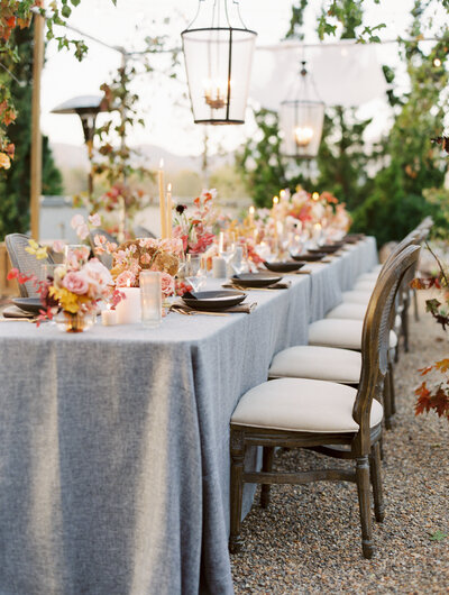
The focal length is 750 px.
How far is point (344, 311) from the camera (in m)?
4.35
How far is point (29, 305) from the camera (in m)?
2.27
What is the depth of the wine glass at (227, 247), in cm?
360.2
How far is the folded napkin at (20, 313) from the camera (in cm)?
228.7
